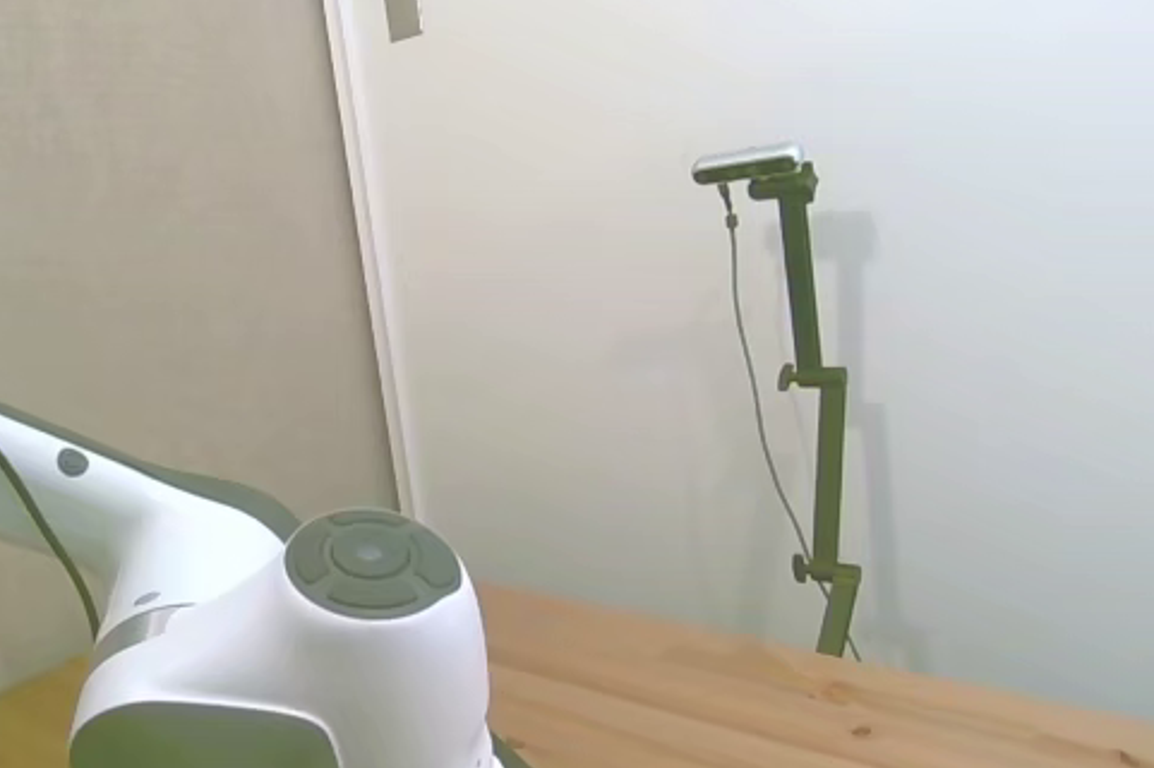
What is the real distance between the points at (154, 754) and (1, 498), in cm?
14.8
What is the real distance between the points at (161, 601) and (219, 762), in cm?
8.1
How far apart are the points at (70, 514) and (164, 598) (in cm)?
7.2
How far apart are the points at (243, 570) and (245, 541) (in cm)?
2.1
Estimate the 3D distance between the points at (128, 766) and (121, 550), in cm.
12.5
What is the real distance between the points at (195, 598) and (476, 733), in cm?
13.7
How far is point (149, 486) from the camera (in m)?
0.463
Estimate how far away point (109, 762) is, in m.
0.369
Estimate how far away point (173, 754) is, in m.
0.362
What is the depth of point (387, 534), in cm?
39.2
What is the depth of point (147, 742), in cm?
36.4
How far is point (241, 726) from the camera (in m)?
0.367
